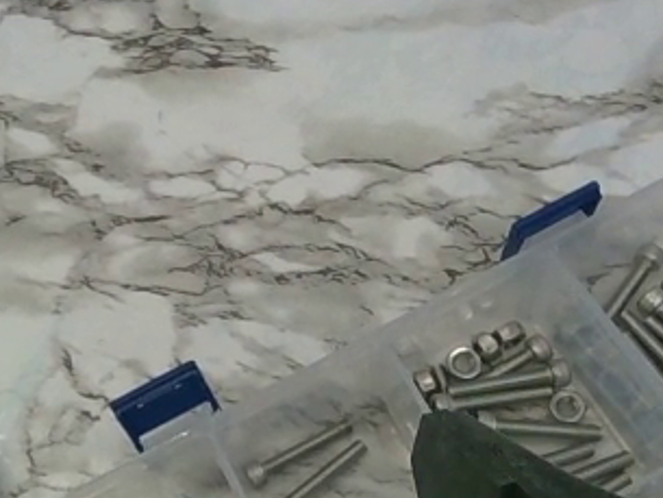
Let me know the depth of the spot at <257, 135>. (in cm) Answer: The depth is 31.4 cm.
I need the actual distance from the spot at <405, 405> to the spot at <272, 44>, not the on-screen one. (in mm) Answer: Estimated: 155 mm.
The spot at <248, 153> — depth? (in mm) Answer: 310 mm from the camera.
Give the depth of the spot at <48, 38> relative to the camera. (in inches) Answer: It's 13.7 in away.
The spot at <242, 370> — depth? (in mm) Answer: Estimated at 269 mm.
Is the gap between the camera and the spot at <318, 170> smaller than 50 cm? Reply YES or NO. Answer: YES
